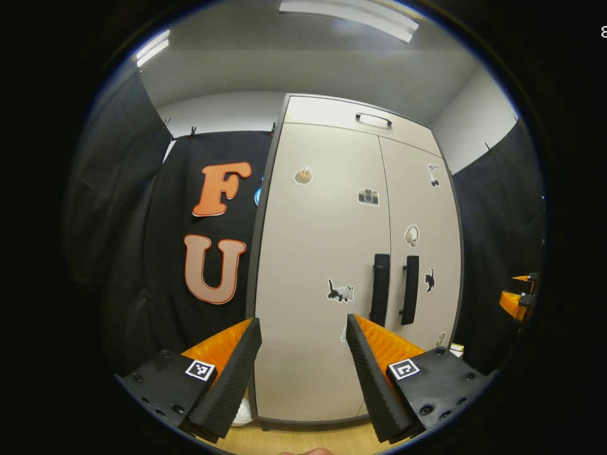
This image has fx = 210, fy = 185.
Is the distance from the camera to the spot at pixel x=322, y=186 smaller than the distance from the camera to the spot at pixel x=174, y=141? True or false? True
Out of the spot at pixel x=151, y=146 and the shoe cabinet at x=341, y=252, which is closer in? The shoe cabinet at x=341, y=252
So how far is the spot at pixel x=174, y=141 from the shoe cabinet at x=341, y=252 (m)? About 1.477 metres
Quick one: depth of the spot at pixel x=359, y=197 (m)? About 0.407 metres
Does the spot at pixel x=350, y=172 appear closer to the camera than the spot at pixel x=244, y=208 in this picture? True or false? True
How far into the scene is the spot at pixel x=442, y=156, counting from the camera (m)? About 0.465 metres
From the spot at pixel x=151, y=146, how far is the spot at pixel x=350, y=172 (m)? About 1.314 metres
